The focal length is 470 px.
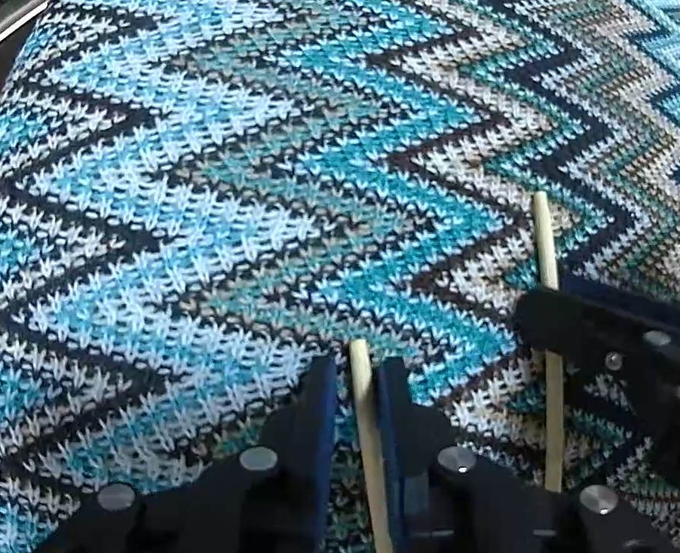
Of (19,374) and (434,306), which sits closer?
(19,374)

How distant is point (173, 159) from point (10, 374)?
78mm

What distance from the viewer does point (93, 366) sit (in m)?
0.109

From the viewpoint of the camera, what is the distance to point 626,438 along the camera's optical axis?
0.464ft

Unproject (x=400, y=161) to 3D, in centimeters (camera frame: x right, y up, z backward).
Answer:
(1.9, 3.6, -14.0)

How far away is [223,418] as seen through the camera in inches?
4.52

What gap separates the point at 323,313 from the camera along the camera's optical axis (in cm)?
12.6

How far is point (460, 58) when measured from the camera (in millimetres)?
155

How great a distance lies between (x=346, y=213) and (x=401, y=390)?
0.054m

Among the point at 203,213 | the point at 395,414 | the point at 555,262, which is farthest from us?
the point at 555,262

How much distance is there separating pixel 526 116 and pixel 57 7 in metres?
0.182

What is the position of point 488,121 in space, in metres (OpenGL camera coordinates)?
(0.053, 0.055, -0.152)

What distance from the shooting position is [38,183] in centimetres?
11.2

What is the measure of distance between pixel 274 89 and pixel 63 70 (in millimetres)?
72

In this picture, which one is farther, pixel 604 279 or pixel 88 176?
pixel 604 279

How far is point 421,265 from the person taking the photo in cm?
13.6

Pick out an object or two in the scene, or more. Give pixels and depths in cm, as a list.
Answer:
- zigzag-knit cloth [230, 103]: 13.1 cm

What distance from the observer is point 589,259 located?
15.2 centimetres
